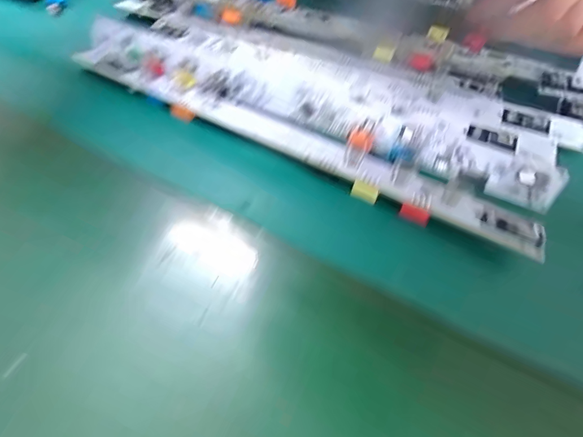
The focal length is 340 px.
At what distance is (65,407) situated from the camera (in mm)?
427

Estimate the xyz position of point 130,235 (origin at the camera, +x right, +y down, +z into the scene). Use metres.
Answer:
(-0.234, 0.025, 0.500)

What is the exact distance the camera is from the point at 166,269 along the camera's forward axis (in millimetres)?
518

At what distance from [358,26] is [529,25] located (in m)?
0.120

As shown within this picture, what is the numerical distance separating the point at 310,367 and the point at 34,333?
345 mm

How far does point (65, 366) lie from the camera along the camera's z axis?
0.438 meters

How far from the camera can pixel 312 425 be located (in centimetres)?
40.3

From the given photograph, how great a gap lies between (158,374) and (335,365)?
0.245 metres

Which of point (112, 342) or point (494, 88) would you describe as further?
point (112, 342)

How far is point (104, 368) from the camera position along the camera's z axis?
1.503ft

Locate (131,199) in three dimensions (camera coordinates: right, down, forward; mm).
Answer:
(-231, -27, 497)

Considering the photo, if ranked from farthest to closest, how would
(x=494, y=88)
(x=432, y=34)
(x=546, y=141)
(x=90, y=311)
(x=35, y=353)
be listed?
1. (x=90, y=311)
2. (x=35, y=353)
3. (x=432, y=34)
4. (x=494, y=88)
5. (x=546, y=141)

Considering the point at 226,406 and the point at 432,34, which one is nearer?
the point at 432,34

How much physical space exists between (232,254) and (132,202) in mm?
165

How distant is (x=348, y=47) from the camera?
0.242m

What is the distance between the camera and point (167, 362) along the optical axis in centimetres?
48.3

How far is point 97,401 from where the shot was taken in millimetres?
444

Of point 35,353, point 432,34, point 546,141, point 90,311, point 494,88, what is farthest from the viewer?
point 90,311

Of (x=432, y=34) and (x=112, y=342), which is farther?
(x=112, y=342)

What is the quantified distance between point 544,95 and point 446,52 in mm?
67

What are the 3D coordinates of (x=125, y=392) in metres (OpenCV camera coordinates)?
(-0.220, 0.231, 0.458)

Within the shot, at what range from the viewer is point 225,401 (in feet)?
1.509

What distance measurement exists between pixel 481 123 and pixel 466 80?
4.0 cm
